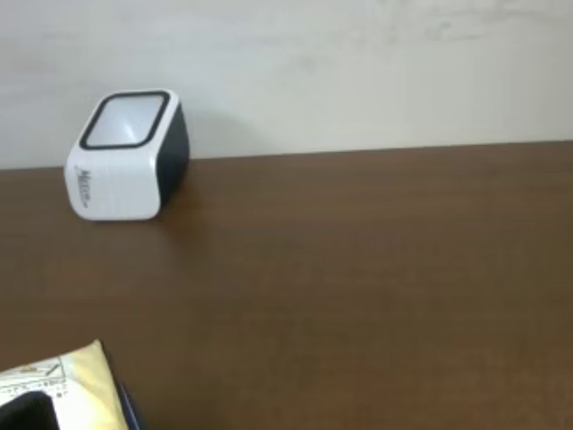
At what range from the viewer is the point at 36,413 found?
92 millimetres

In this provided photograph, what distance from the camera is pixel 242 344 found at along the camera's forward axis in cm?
37.7

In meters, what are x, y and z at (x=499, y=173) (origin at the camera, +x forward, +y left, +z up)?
(0.545, -0.209, 0.040)

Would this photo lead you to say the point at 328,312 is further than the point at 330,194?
No

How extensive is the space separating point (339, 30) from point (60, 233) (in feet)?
1.093

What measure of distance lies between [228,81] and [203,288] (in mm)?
268

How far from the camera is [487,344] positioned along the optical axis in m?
0.344

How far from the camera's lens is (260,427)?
0.314 m

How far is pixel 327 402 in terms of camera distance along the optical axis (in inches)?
12.74

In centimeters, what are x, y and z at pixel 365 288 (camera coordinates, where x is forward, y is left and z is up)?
(41.3, -5.8, -5.3)

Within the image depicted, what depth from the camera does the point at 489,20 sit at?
547 millimetres

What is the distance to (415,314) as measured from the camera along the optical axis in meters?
0.379

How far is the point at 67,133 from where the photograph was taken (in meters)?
0.680

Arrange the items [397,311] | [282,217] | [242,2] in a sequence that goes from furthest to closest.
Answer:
1. [242,2]
2. [282,217]
3. [397,311]

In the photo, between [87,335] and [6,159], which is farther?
[6,159]

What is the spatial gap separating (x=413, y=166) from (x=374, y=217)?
0.111m

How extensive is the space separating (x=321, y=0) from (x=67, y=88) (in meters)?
0.299

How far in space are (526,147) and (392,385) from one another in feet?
1.211

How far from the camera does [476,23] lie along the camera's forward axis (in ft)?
1.808

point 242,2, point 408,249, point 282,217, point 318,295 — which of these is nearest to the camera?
point 318,295

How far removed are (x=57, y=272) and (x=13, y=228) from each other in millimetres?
117

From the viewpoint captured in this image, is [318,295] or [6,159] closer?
[318,295]

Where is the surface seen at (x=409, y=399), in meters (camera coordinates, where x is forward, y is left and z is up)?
(0.316, -0.069, -0.103)
